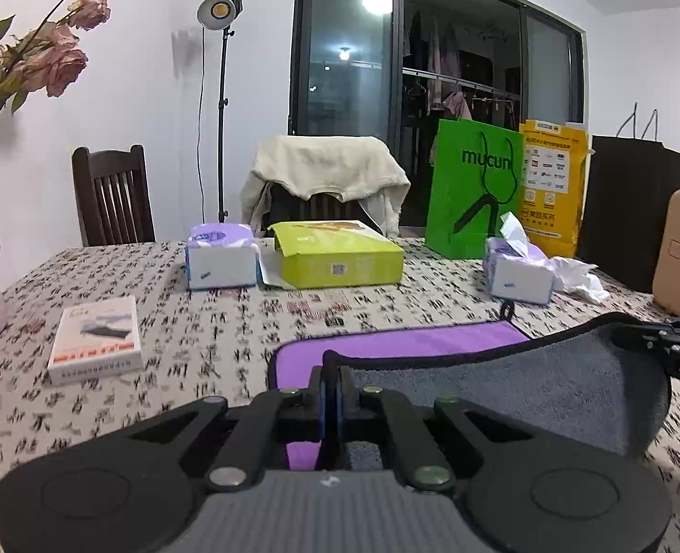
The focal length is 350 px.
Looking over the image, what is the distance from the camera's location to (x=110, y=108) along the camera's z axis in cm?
79.0

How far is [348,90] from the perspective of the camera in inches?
76.68

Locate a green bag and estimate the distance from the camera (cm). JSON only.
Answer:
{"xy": [474, 192], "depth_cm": 62.3}

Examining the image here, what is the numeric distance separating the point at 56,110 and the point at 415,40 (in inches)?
128.95

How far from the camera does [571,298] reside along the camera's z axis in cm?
49.0

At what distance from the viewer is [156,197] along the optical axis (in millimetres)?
1268

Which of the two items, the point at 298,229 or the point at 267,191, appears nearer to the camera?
the point at 298,229

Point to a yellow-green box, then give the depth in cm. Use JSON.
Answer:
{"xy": [338, 258], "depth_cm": 47.2}

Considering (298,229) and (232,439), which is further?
(298,229)

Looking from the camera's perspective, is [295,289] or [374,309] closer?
[374,309]

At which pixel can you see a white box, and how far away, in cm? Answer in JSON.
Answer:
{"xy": [95, 339], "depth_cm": 27.2}

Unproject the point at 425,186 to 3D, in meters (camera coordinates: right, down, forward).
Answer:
(0.842, -0.884, 3.294)

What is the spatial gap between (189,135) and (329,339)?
1.631 metres

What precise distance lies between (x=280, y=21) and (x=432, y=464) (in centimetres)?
216.8

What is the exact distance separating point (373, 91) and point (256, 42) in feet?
2.563

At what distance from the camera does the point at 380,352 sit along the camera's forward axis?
12.95 inches

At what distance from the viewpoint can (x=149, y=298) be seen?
41.8cm

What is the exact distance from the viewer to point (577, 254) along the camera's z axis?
30.14 inches

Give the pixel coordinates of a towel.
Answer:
(497, 388)

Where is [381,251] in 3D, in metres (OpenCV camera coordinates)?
(0.058, -0.035, 0.486)

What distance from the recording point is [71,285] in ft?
1.437

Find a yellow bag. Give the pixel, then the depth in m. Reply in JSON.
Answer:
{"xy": [550, 183], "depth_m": 0.636}
